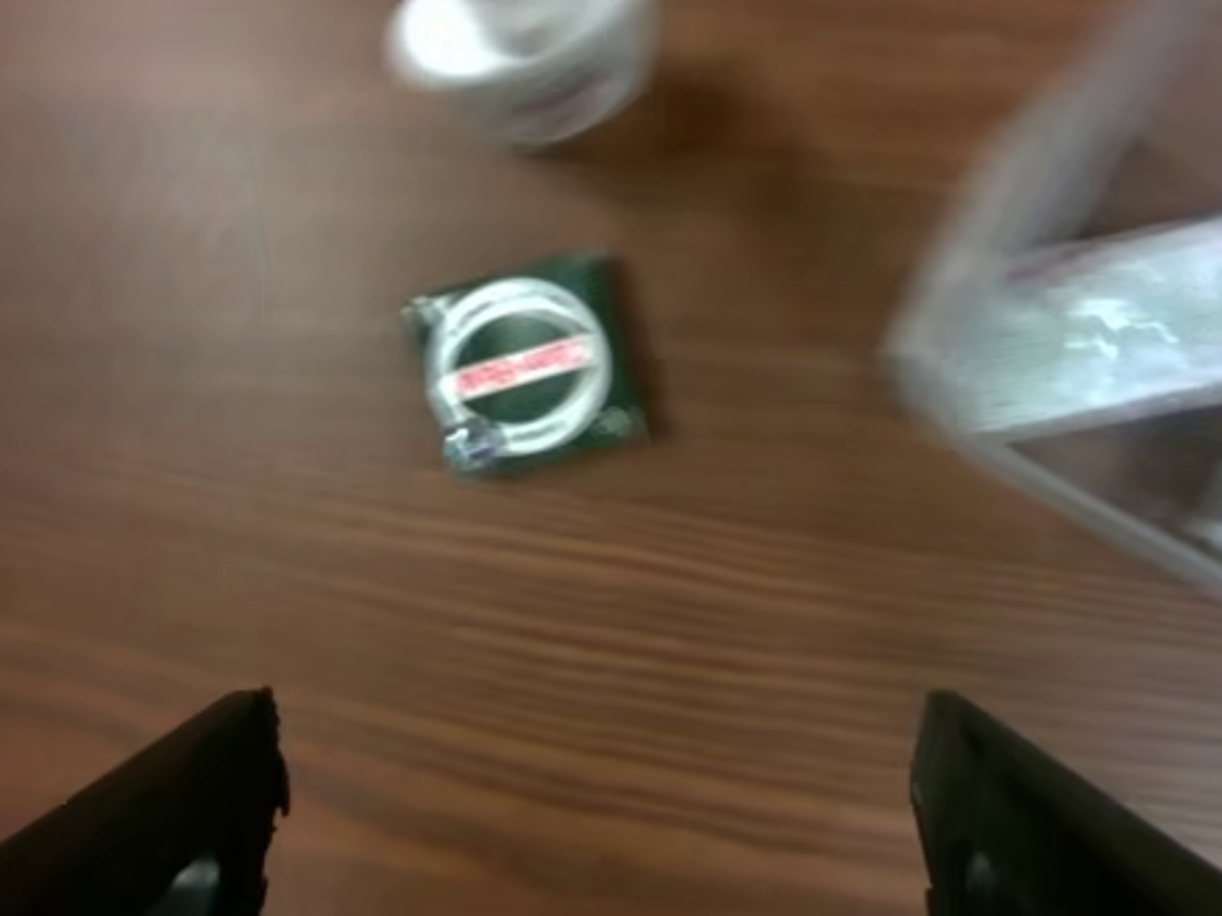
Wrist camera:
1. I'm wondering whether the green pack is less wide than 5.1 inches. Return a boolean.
True
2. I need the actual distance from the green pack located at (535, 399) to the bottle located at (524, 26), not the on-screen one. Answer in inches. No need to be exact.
5 inches
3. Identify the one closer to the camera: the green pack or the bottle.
The bottle
